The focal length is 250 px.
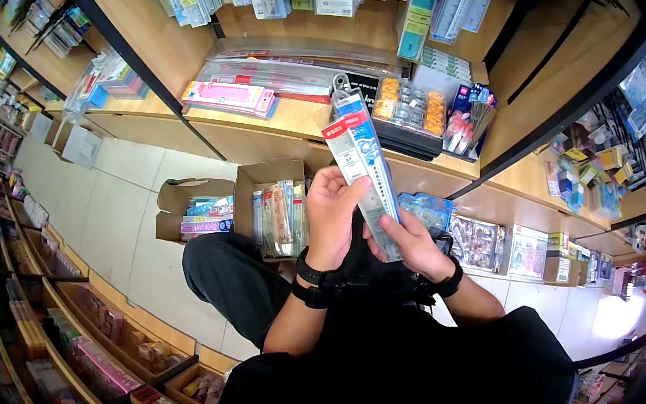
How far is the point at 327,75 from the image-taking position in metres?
0.606

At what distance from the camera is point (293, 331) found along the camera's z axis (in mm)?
330

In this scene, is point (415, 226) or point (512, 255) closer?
point (415, 226)

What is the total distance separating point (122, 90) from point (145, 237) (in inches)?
27.23

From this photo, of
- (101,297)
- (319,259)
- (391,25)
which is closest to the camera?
(319,259)

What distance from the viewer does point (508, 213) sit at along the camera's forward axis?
879mm

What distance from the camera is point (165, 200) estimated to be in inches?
31.73

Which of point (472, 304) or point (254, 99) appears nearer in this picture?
point (472, 304)

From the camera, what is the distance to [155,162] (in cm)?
102.8

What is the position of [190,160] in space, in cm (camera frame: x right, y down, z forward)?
(-63.8, -19.3, 104.0)

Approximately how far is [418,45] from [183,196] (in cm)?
98.9

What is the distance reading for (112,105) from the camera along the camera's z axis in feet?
2.143

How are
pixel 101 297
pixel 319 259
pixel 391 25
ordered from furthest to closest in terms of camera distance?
pixel 101 297
pixel 391 25
pixel 319 259

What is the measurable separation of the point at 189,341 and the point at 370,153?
1.088m

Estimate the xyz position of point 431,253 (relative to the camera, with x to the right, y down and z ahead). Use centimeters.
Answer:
(14.6, 7.0, 30.3)

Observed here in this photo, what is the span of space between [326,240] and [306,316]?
0.127 m

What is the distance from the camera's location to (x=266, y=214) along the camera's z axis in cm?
92.7

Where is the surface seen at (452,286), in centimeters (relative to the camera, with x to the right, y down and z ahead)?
(19.3, 12.7, 31.3)

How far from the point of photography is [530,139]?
358mm

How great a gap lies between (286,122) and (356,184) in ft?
1.229

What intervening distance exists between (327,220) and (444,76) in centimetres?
45.9

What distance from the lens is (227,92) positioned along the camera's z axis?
55.9 centimetres

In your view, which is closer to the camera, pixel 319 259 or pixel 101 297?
pixel 319 259
